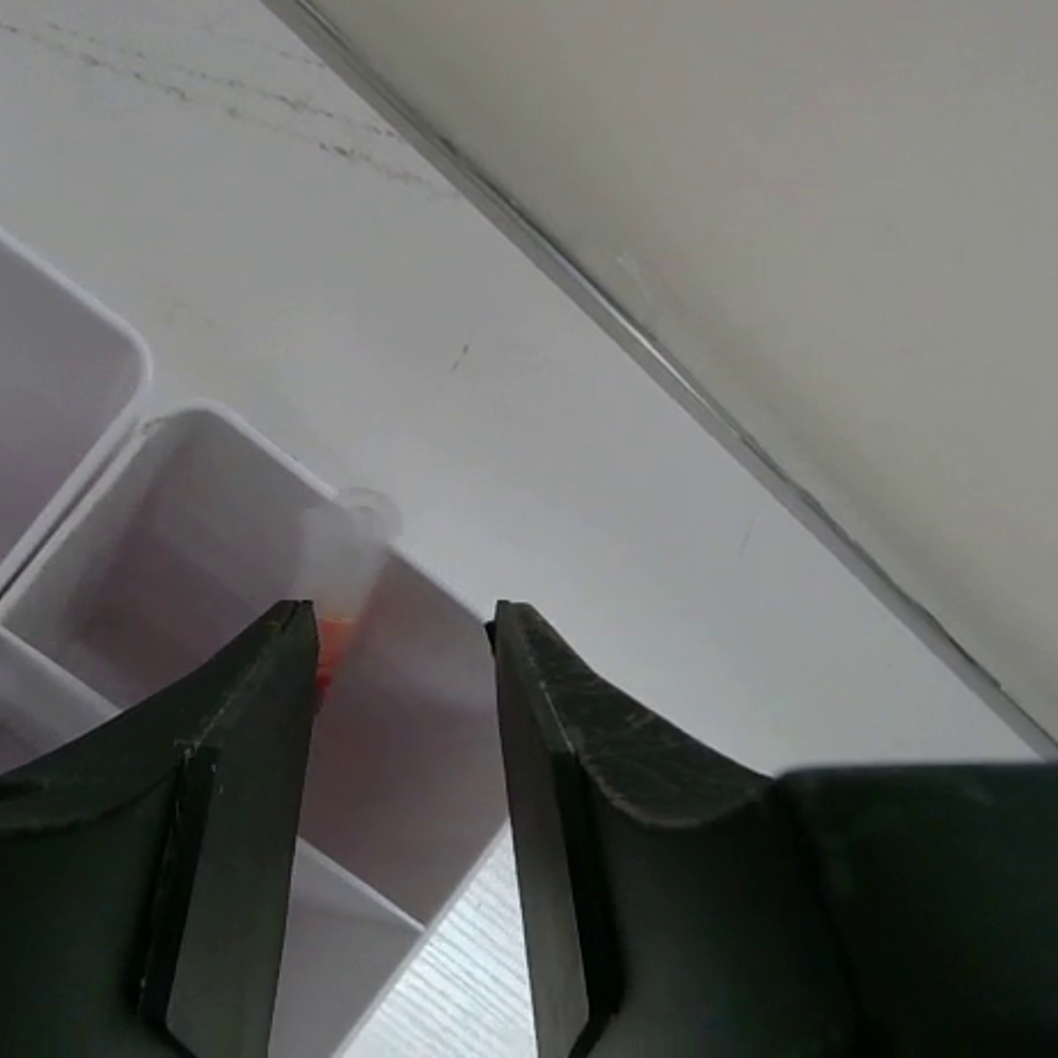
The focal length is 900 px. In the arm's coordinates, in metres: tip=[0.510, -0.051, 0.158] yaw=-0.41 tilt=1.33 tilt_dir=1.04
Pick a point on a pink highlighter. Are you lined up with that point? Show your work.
Pink highlighter: at (349, 532)
Going straight down, the gripper lands at: (214, 746)
Offset right in the image ≈ -0.007 m (as if seen from straight overhead; perspective puts the point's pixel right of the landing spot)
Offset up in the image ≈ 0.019 m
Image right, in the arm's axes = (cos(yaw), sin(yaw)) = (cos(-0.41), sin(-0.41)) = (0.917, -0.399)
Image up, in the arm's axes = (-sin(yaw), cos(yaw)) = (0.399, 0.917)
Move = offset right × image right + offset up × image up = -0.007 × (0.917, -0.399) + 0.019 × (0.399, 0.917) = (0.001, 0.020) m
Goal = tip + move = (0.510, -0.051) + (0.001, 0.020) = (0.511, -0.031) m
Length of the move = √(0.001² + 0.020²) = 0.02002 m
Lined up (within 0.02 m)? 0.02002 ≥ 0.02, so no
